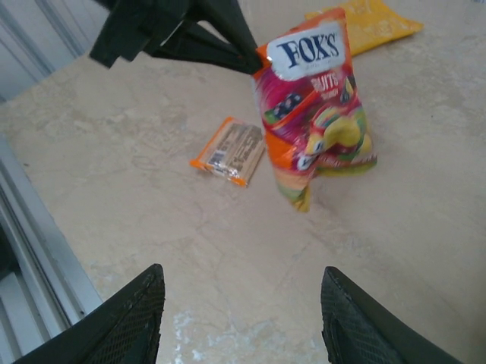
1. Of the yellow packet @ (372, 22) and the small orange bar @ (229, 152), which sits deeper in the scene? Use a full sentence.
Between the yellow packet @ (372, 22) and the small orange bar @ (229, 152), the more distant from the lens is the yellow packet.
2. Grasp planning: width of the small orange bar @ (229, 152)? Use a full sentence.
The physical width of the small orange bar @ (229, 152) comes out to 7.3 centimetres.
